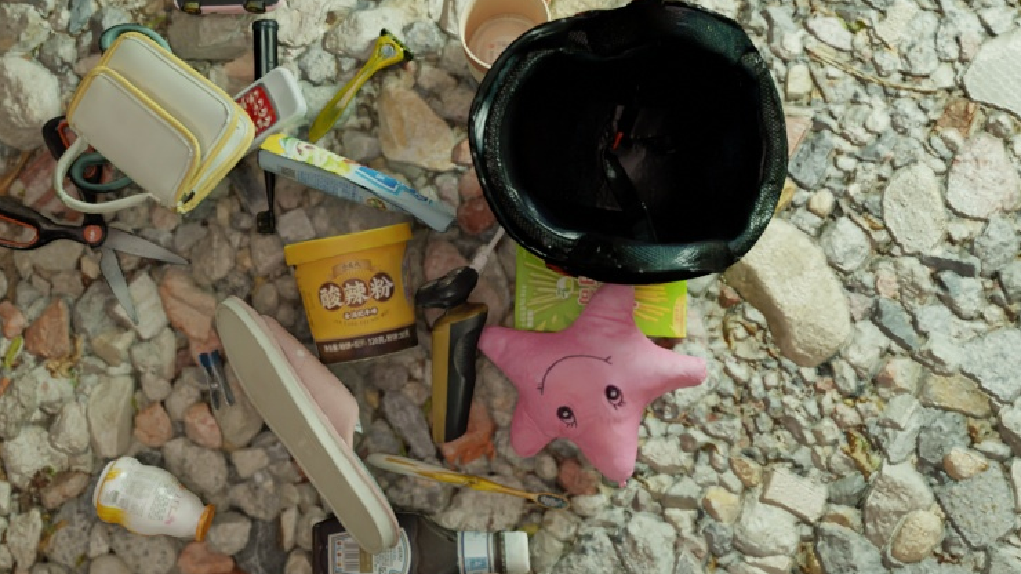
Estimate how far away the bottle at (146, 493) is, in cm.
117.8
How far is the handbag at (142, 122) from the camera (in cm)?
119.8
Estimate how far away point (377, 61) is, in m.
1.22
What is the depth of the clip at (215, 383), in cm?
120.9
